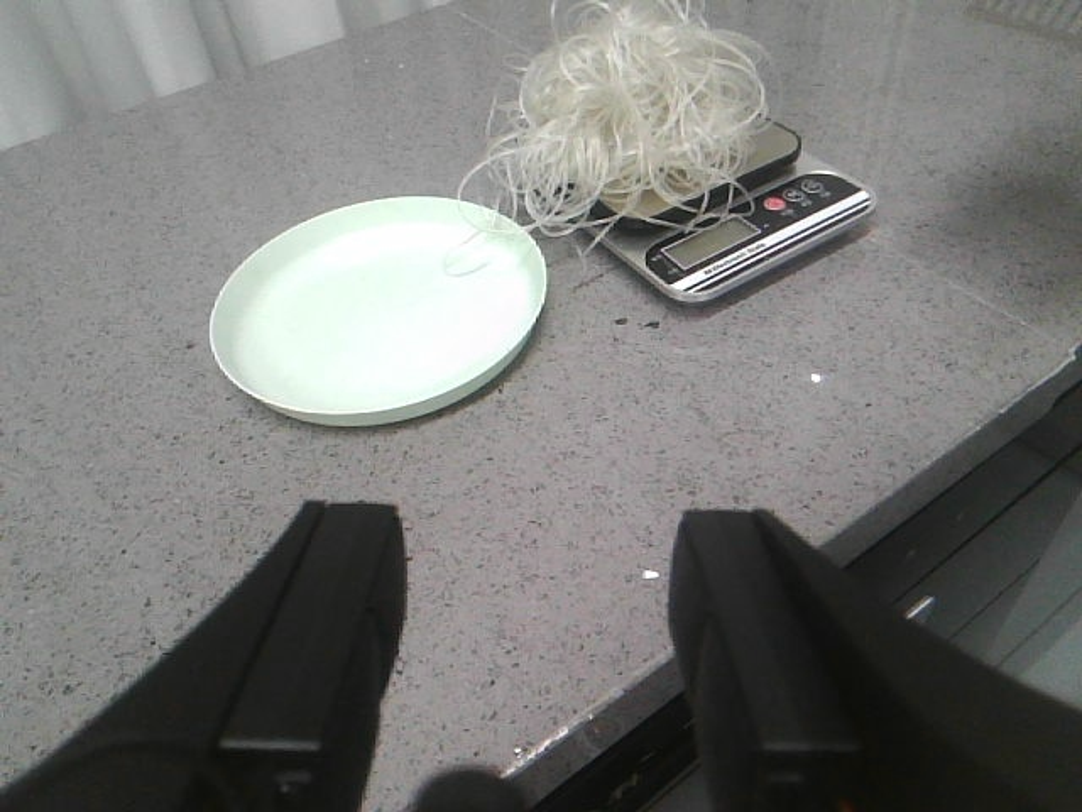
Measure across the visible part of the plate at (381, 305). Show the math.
Real span ≈ 17.9 cm
Edges: (210, 346), (548, 279)
Span in the image = √((548 - 210)² + (346 - 279)²) = 345 px
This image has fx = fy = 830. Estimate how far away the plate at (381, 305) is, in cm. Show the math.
Depth = focal length · real span / span in the image = 830 · 17.9 / 345 = 43.1 cm
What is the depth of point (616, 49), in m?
0.438
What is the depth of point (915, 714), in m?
0.069
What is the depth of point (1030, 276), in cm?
44.6
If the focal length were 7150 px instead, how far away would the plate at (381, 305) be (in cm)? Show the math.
Depth = focal length · real span / span in the image = 7150 · 17.9 / 345 = 371.0 cm
